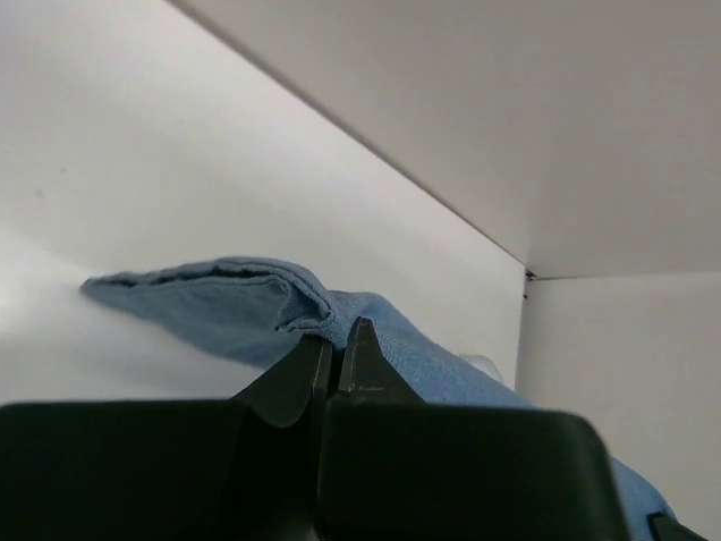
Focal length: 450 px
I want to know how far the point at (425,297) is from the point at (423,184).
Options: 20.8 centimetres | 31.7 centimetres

20.8 centimetres

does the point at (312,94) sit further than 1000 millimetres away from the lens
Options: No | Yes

No

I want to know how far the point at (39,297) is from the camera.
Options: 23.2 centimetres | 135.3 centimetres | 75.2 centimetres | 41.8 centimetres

41.8 centimetres

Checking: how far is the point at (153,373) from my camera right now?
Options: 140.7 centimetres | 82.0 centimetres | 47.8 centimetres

47.8 centimetres

